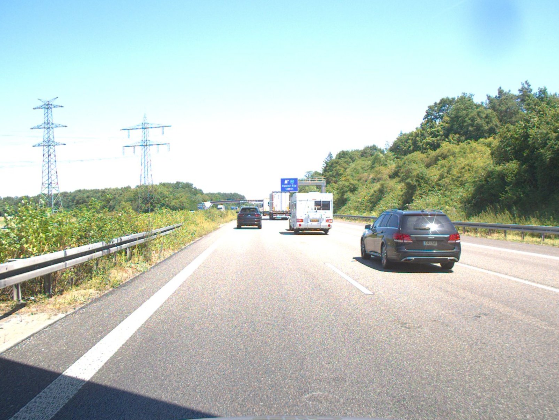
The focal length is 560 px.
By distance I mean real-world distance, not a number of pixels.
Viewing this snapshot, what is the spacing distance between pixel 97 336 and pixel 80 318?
1139 millimetres

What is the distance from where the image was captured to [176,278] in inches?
491

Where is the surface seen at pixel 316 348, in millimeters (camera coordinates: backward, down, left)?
(-6216, 1446, -399)

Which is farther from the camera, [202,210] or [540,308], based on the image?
[202,210]

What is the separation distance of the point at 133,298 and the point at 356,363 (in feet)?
17.0

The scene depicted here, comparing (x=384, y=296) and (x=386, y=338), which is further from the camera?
(x=384, y=296)

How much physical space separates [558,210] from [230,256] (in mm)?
22626

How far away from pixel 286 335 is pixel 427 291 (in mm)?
4642

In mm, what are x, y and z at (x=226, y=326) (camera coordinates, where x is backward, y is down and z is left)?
(-7399, 1456, 696)

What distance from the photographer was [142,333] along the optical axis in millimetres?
6958

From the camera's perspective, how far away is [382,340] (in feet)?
22.1

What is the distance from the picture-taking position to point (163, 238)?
21.0 meters

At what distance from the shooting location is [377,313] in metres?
8.35

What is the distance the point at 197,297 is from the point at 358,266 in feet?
21.2

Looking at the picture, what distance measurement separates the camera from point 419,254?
12865 mm

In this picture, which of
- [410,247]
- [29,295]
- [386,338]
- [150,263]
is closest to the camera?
[386,338]

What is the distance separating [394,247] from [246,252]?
23.3ft

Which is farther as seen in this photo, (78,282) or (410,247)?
(410,247)

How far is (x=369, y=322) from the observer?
305 inches

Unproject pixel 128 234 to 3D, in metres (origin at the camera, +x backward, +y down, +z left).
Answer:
(-17.11, 0.70, 4.60)

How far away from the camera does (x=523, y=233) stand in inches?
1255

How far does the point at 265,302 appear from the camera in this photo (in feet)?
30.5

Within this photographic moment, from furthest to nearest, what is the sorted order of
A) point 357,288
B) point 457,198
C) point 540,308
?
point 457,198, point 357,288, point 540,308
